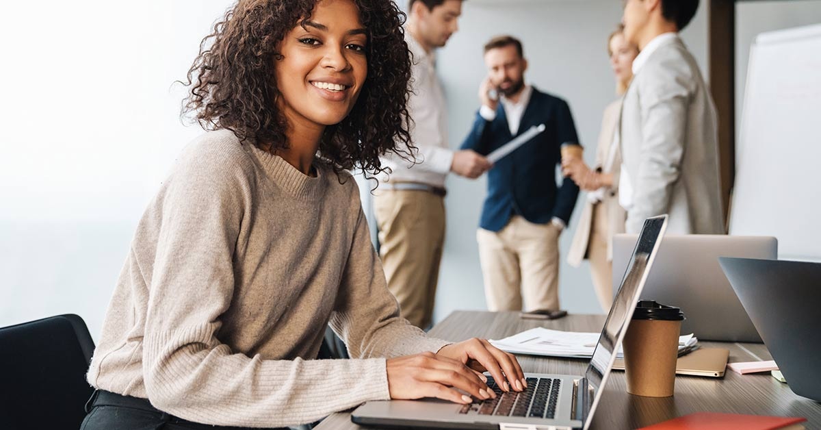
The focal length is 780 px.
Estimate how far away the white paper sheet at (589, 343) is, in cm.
139.8
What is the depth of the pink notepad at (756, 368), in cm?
118.9
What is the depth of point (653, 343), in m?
1.011
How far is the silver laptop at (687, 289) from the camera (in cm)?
143.9
